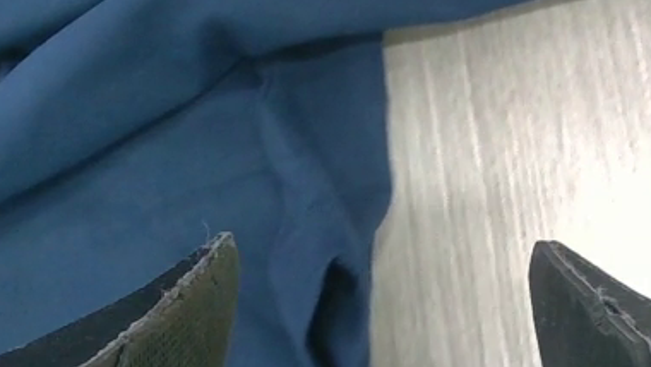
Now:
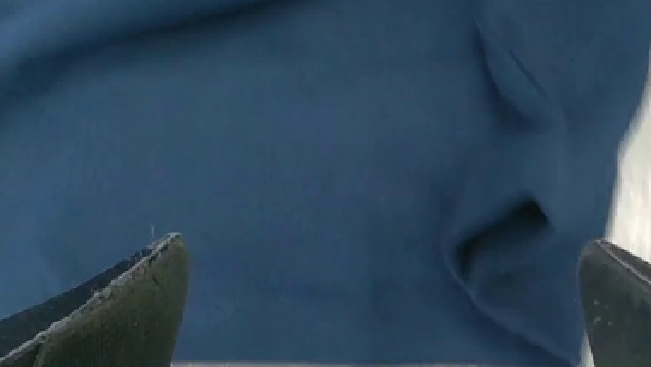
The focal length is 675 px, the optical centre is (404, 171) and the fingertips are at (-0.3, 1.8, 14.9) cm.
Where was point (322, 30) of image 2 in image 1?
[118, 185]
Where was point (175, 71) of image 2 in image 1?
[2, 248]
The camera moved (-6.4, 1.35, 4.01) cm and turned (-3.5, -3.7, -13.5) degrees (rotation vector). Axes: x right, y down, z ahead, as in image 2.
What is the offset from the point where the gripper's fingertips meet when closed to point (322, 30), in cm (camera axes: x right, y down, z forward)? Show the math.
In image 1: (118, 185)
Lens distortion: small
Corrected for the turn = (118, 185) rotated by (3.5, 3.7, 13.5) degrees = (176, 84)
Disparity in x = 176 − 322 = -146 px
Pixels from centre = 176 − 404 = -228 px
Depth = (focal length × move right − pixels from centre × move ahead) ÷ disparity = (675 × (-6.4) − (-228) × 4.01) ÷ (-146) = (-4320 − (-914.28)) ÷ (-146) = -3405.72 ÷ (-146) = 23.3 cm
Right of the camera = (x − centre x) × depth ÷ focal length = (322 − 404) × 23.3 ÷ 675 = -2.8 cm
Down from the camera = (y − centre y) × depth ÷ focal length = (30 − 171) × 23.3 ÷ 675 = -4.9 cm
From the fingertips = (right, down, depth) − fingertips = (-2.8, -4.9, 23.3) − (-0.3, 1.8, 14.9) = (-2.5, -6.7, 8.4) cm
Would closing now pinch that exact spot? no
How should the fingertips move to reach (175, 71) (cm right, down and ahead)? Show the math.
In image 1: (2, 248)
Lens distortion: small
Corrected for the turn = (2, 248) rotated by (3.5, 3.7, 13.5) degrees = (57, 118)
Disparity in x = 57 − 175 = -118 px
Pixels from centre = 57 − 404 = -347 px
Depth = (focal length × move right − pixels from centre × move ahead) ÷ disparity = (675 × (-6.4) − (-347) × 4.01) ÷ (-118) = (-4320 − (-1391.47)) ÷ (-118) = -2928.53 ÷ (-118) = 24.8 cm
Right of the camera = (x − centre x) × depth ÷ focal length = (175 − 404) × 24.8 ÷ 675 = -8.4 cm
Down from the camera = (y − centre y) × depth ÷ focal length = (71 − 171) × 24.8 ÷ 675 = -3.7 cm
From the fingertips = (right, down, depth) − fingertips = (-8.4, -3.7, 24.8) − (-0.3, 1.8, 14.9) = (-8.1, -5.5, 9.9) cm
Would closing now pinch that exact spot? no
